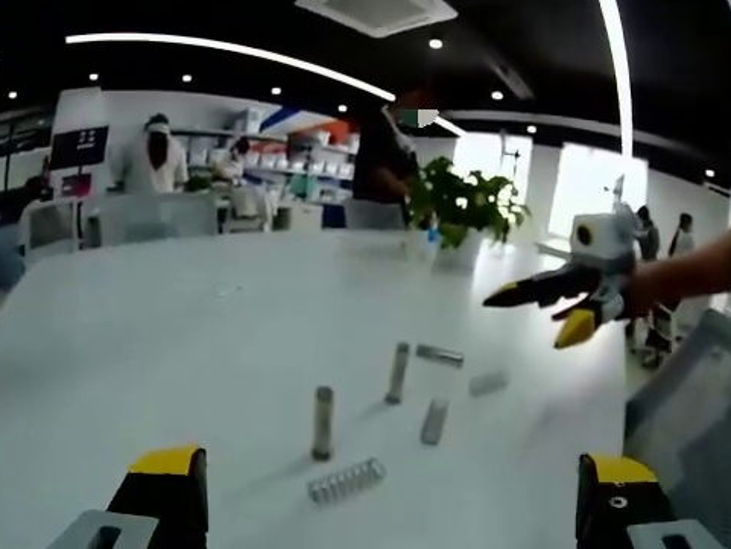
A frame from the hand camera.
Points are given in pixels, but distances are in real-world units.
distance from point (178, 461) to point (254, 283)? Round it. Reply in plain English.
Close to 21 inches.
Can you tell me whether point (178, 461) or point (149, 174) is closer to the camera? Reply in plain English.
Pretty sure it's point (178, 461).
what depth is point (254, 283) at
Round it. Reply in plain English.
Depth: 23 inches.
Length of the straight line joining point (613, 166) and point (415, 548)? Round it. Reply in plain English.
Roughly 206 inches.
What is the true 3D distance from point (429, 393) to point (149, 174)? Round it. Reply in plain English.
90 inches
